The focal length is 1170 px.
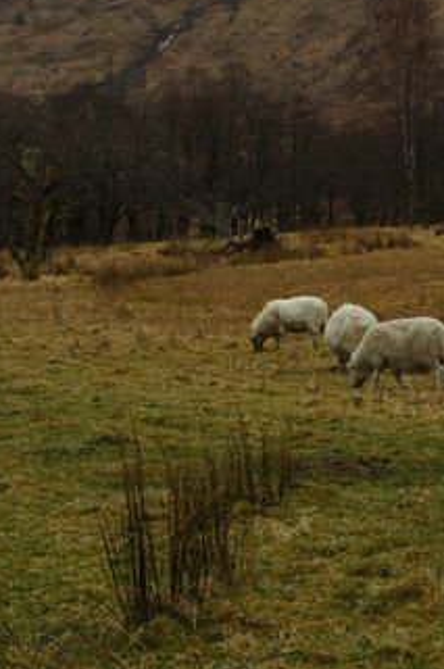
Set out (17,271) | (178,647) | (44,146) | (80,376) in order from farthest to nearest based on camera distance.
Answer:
(44,146) → (17,271) → (80,376) → (178,647)

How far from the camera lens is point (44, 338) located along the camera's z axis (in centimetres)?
2268

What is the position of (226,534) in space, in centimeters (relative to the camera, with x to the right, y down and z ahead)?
(3, 141, 827)

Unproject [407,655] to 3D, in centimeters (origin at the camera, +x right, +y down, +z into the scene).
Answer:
(111, 193, 694)

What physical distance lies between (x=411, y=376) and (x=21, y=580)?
10213 millimetres

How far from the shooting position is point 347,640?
7208 mm

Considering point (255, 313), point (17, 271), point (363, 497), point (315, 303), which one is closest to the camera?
point (363, 497)

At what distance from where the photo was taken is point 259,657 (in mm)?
7013

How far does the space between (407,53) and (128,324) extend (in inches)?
1920

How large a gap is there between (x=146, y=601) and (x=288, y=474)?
3277 mm

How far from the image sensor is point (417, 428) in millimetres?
13410

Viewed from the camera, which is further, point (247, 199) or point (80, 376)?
point (247, 199)

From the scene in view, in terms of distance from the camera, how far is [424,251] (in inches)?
1657

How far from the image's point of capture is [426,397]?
15.5 metres

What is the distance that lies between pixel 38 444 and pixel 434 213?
68474 millimetres

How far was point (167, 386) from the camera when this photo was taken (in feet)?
55.4

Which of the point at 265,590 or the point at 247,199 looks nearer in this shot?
the point at 265,590

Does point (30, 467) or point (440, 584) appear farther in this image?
point (30, 467)

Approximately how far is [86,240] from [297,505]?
69.4m

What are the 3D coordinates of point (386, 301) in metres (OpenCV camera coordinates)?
(3.96, -0.80, 27.86)

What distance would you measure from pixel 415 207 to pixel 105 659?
2620 inches

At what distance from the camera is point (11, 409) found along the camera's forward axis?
1516 centimetres

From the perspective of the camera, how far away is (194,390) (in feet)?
54.0
